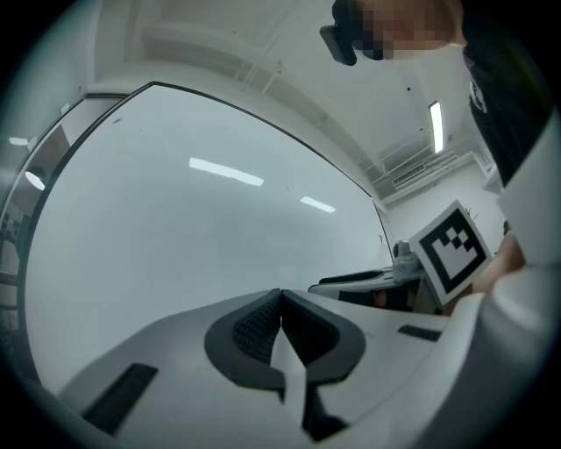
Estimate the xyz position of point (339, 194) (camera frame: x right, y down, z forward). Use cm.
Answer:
(21.9, -11.2, 46.2)

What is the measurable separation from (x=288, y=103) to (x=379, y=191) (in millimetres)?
3298

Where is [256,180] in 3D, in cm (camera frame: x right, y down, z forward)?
(-4.7, -8.5, 24.5)

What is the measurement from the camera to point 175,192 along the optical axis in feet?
0.49

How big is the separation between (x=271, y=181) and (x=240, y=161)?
0.240 ft

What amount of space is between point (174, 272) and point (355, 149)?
10.781ft

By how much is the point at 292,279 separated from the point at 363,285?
0.12 m

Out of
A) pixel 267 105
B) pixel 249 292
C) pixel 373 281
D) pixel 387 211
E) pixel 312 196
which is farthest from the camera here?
pixel 387 211

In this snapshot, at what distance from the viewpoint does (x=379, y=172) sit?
2858mm

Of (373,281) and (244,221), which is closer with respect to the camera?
(373,281)

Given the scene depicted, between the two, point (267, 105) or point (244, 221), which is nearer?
point (244, 221)

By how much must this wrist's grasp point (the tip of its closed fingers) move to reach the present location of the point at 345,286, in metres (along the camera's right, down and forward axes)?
(0.063, 0.014, 0.018)

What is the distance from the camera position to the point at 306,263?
0.785 ft

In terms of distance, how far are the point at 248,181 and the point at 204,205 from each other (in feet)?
0.31

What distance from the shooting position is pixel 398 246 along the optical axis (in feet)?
0.44

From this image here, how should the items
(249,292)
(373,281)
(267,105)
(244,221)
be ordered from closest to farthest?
(373,281) < (249,292) < (244,221) < (267,105)

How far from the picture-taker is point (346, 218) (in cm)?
41.7

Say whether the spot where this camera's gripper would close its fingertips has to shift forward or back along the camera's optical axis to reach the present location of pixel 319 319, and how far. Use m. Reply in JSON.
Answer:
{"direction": "back", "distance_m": 0.046}

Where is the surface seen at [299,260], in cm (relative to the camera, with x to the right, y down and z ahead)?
(3.4, 6.5, 23.3)

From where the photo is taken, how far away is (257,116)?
1.146 feet

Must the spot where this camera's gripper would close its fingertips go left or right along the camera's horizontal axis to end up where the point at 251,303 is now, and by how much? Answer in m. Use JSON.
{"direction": "left", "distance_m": 0.027}

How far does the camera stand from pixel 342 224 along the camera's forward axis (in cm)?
38.3

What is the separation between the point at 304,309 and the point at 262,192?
207 millimetres

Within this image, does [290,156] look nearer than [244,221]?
No

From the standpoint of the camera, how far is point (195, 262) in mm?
139

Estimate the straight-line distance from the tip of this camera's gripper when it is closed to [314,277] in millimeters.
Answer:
148

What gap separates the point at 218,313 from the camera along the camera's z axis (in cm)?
6.2
